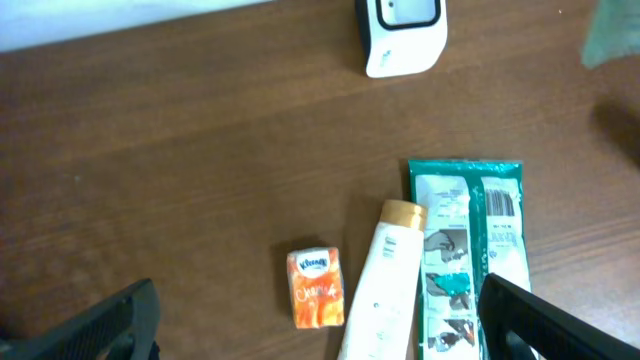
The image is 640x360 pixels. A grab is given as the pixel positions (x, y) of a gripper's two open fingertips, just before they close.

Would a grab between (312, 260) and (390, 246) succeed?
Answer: No

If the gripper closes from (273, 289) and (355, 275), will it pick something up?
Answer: Yes

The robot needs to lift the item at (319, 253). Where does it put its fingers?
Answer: [[280, 291], [350, 280]]

